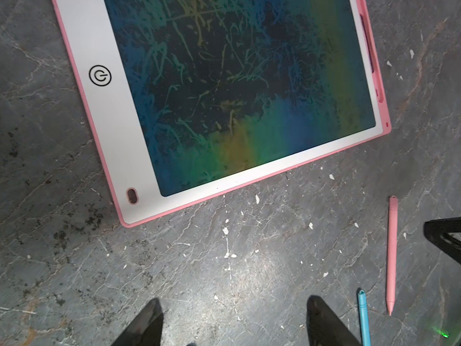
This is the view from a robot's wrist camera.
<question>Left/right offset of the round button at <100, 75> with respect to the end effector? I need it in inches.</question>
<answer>left: 3in</answer>
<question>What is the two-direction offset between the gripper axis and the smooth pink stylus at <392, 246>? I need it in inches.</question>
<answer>right: 7in / down: 3in</answer>
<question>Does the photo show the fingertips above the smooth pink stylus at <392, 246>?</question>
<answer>no</answer>
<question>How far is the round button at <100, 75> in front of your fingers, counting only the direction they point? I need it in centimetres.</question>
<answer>about 10cm</answer>
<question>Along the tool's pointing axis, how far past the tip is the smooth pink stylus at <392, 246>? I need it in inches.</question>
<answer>about 5in</answer>
